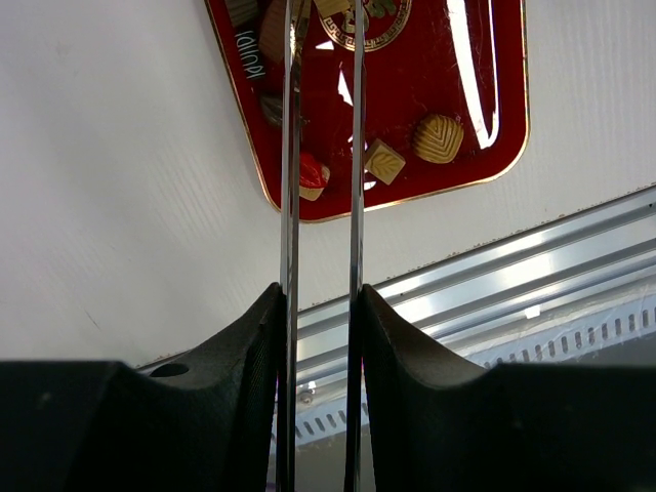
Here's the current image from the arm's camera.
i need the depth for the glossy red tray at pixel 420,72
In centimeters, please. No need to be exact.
24 cm.

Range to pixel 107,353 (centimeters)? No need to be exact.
32 cm.

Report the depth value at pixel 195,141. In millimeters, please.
257 mm.

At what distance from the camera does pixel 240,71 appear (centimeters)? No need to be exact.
23 cm.

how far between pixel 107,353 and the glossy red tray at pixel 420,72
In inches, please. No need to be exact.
12 in.

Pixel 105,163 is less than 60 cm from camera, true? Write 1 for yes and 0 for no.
1

